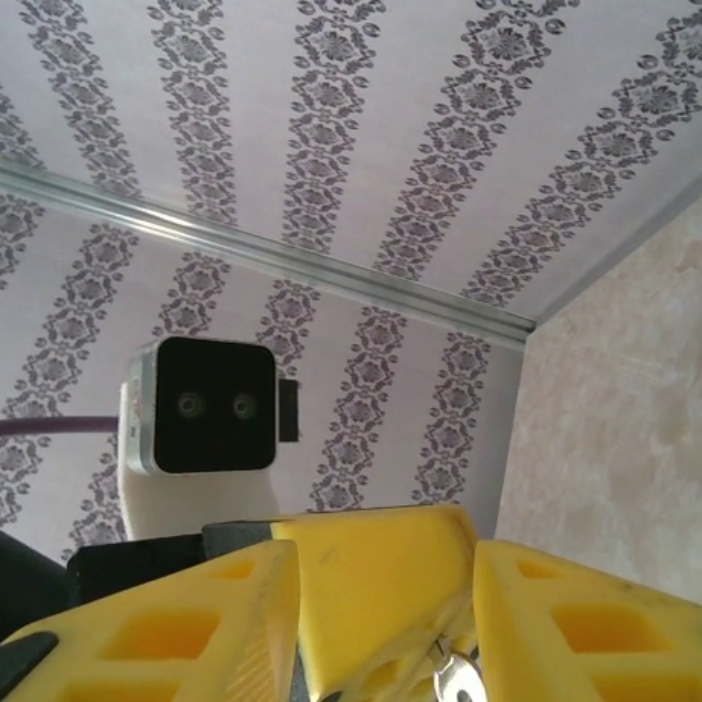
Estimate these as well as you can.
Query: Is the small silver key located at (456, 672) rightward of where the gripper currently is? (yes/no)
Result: yes
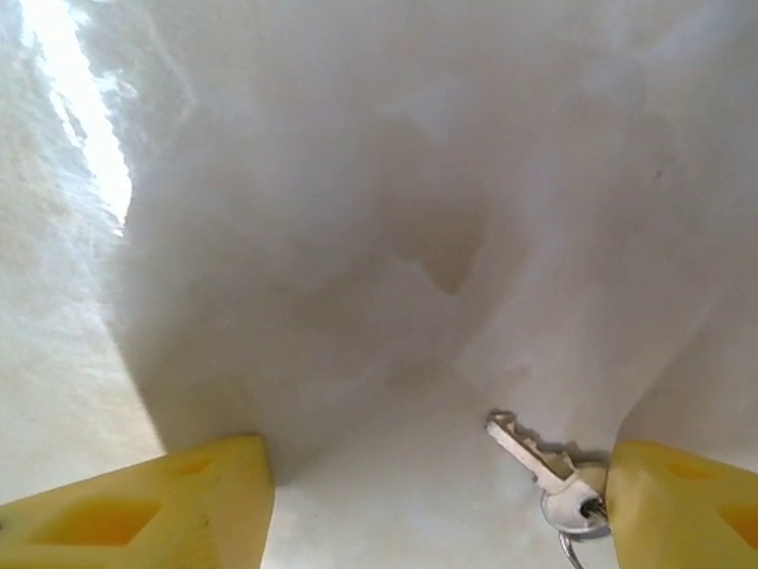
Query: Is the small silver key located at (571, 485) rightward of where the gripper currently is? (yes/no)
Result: yes
